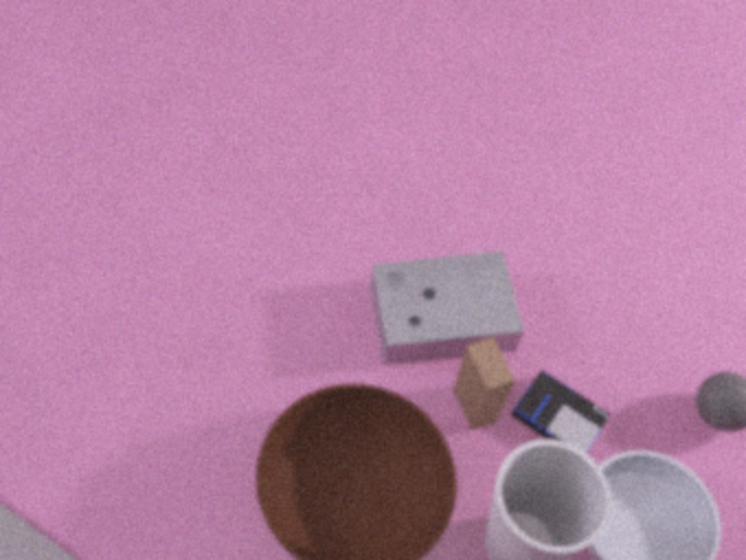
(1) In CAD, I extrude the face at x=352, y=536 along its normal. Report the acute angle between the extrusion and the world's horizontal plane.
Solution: 85°
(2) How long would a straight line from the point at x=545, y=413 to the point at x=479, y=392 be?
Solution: 6.8 cm
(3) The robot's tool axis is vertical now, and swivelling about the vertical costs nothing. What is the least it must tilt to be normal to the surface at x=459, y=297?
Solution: 0°
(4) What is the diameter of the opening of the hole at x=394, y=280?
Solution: 1.4 cm
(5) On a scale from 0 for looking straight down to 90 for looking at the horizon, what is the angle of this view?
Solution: 29°
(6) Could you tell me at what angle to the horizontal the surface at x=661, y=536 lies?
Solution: 0°
